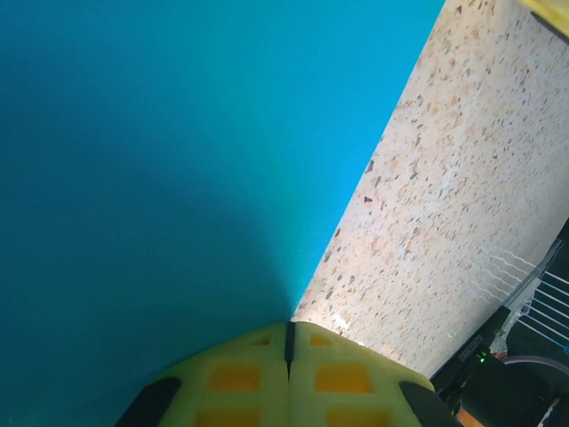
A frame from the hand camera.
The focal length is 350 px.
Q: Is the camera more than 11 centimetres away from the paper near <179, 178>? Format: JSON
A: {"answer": false}
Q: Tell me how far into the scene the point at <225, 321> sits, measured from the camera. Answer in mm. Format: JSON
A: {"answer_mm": 75}
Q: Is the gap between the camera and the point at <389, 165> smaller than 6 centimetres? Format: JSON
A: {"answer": false}
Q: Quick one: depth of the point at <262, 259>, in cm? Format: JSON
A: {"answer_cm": 7.3}
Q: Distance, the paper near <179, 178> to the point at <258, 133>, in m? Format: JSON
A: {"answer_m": 0.015}
